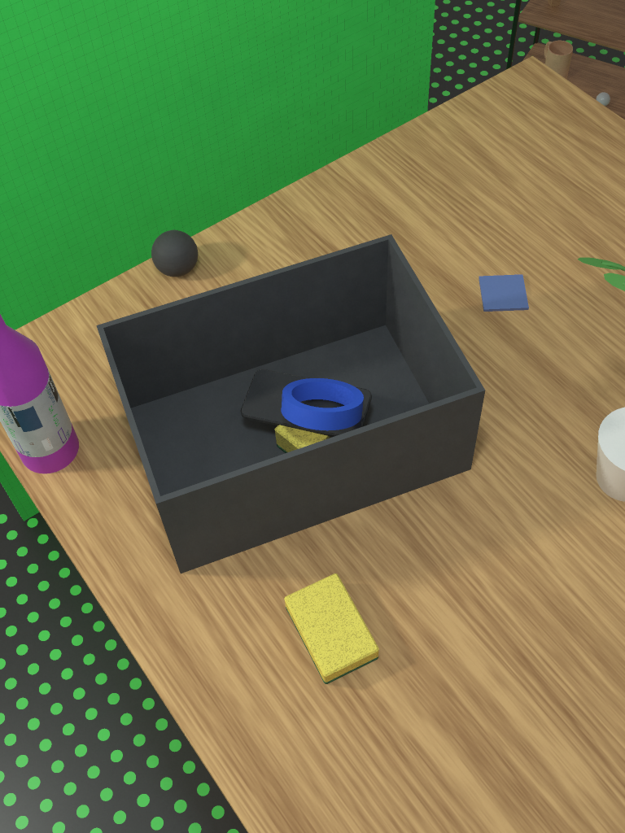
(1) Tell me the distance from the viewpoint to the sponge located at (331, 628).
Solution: ~43 inches
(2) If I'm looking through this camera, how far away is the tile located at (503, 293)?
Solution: ~54 inches
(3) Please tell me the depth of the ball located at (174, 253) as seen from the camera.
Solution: ~54 inches
